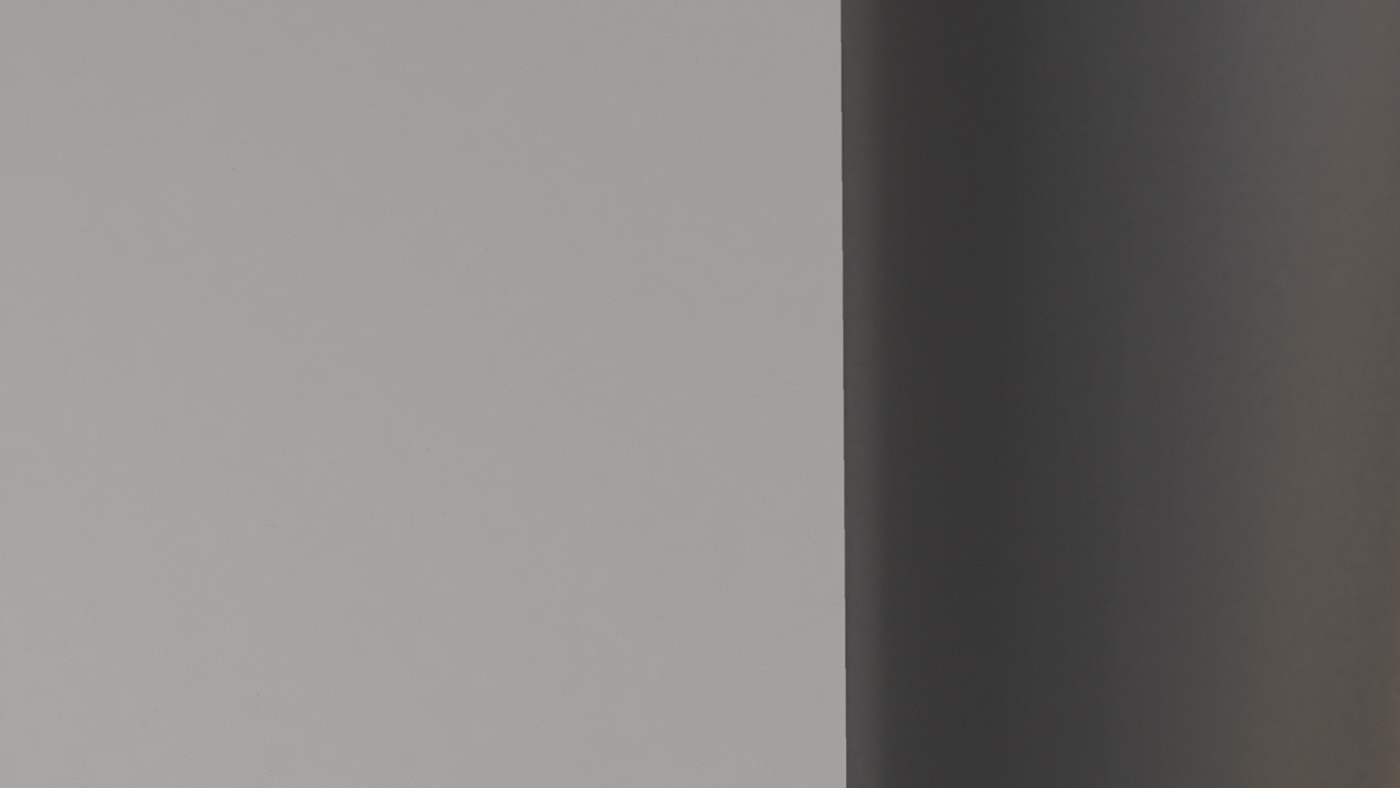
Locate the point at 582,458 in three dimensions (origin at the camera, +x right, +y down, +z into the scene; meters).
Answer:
(-0.075, 0.041, 2.476)

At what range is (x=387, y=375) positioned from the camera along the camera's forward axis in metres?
2.546

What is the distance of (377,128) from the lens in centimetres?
279.1

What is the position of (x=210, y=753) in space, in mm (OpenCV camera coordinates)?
(-283, 208, 2243)

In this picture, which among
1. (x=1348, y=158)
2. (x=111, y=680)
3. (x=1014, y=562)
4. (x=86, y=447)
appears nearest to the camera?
(x=1348, y=158)

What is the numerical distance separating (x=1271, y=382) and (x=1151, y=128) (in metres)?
0.033

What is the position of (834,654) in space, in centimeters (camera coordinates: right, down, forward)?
(8.0, 15.6, 232.2)

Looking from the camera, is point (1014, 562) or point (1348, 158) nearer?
point (1348, 158)

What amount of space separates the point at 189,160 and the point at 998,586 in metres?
2.385

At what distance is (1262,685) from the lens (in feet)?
1.353

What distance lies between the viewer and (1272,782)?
0.421 meters

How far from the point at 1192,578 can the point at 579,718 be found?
1881 mm

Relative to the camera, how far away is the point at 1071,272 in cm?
38.4

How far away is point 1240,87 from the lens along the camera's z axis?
37.0 centimetres

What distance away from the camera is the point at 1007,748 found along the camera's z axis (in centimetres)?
42.0

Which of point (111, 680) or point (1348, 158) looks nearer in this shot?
point (1348, 158)

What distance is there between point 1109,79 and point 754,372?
218.4 centimetres

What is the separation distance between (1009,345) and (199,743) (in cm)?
189.8

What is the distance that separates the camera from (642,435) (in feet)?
8.190

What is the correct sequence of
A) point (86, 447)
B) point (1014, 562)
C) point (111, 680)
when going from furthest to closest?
point (86, 447), point (111, 680), point (1014, 562)

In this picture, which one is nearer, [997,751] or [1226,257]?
[1226,257]

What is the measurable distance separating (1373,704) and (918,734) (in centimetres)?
5.0

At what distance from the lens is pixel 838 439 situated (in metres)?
2.495
